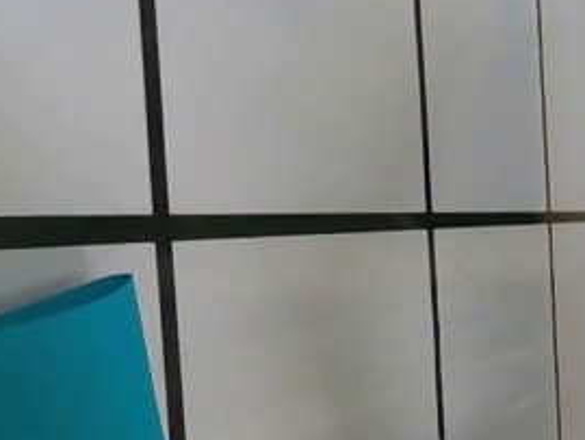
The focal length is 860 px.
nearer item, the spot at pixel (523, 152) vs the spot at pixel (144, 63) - The spot at pixel (144, 63)
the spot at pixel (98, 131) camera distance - 12 centimetres
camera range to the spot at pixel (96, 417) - 11 centimetres
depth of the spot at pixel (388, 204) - 19 centimetres
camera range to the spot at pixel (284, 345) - 15 centimetres
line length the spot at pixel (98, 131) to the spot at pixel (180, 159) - 2 centimetres
